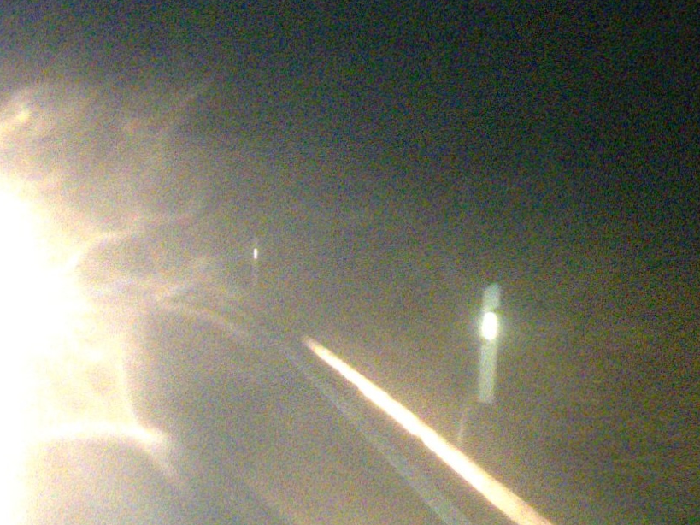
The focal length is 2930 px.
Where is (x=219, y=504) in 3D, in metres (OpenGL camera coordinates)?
(-0.72, -1.32, -16.06)

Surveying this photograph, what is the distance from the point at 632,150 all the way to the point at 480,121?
9.21 metres

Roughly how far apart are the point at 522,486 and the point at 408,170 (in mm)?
39238

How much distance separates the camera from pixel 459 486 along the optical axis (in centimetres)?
1673

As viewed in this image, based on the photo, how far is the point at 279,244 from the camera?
58.9m

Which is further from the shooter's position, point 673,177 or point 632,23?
point 632,23

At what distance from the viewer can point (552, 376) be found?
2635cm

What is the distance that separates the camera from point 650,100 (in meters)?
36.7

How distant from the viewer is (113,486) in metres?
17.3

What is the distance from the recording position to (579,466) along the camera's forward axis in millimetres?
17820

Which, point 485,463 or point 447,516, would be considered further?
point 485,463

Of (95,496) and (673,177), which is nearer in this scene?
(95,496)

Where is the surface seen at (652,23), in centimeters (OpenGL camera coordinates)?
(384, 302, -3750)

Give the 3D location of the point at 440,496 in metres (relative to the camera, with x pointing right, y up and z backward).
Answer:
(0.51, -1.31, -16.57)

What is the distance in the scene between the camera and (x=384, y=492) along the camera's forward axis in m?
16.9

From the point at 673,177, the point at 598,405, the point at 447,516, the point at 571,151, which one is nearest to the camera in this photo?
the point at 447,516

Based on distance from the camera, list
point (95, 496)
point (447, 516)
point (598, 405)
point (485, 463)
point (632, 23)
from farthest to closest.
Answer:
point (632, 23) → point (598, 405) → point (485, 463) → point (95, 496) → point (447, 516)

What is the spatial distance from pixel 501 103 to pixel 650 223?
42.3 ft

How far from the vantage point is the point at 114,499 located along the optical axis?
1649 cm

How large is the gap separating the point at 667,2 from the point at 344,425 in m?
14.5

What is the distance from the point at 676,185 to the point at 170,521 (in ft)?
65.1

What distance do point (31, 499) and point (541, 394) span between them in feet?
33.0

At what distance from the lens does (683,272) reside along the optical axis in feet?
98.8
